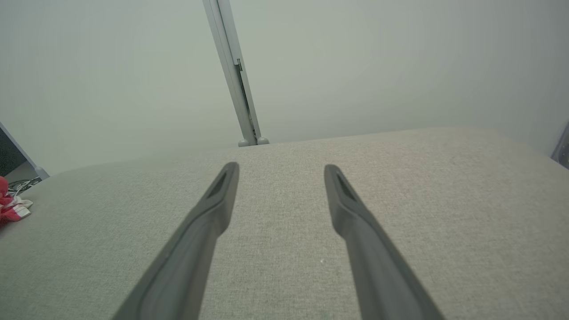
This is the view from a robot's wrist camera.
The distance from the camera to the spot at pixel column 124, row 80 is twenty-six inches.
In camera coordinates, the spot at pixel column 312, row 54 has a depth of twenty-three inches.
A string stretched from the spot at pixel column 452, row 268 to the spot at pixel column 145, row 45 would measure thirty-two inches.
The distance between the camera and the spot at pixel column 452, row 268 comes out to seven inches.
From the viewpoint of this photo, the spot at pixel column 145, row 215 is twelve inches away.
